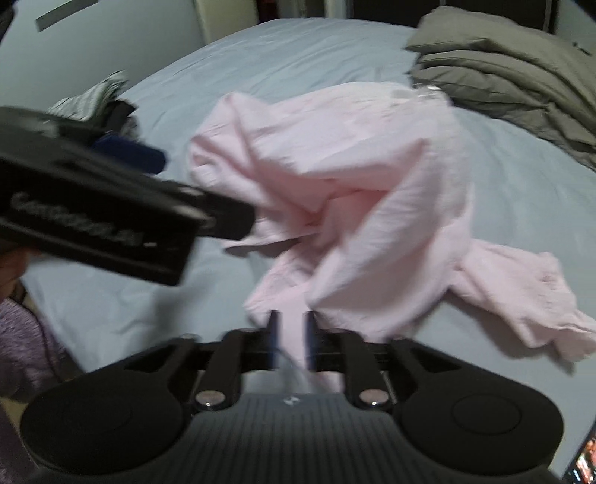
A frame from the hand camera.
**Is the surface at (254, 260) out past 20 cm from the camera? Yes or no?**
Yes

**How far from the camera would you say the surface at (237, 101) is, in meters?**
It's roughly 0.277 m from the lens.

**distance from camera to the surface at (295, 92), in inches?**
Approximately 20.0 in.

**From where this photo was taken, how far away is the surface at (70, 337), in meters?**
It's about 0.253 m away.

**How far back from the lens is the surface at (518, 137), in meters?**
The surface at (518, 137) sits about 0.404 m away.

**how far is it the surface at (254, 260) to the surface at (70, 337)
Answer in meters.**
I'd say 0.266 m.

